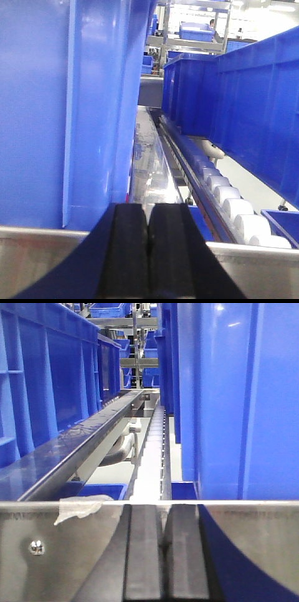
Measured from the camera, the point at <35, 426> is 32 centimeters away.
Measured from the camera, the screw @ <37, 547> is 19 centimeters away.
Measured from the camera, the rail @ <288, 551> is 19 centimeters away.
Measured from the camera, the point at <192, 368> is 21 centimeters away.
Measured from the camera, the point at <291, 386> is 17 centimeters away.
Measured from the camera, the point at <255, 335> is 16 centimeters away.
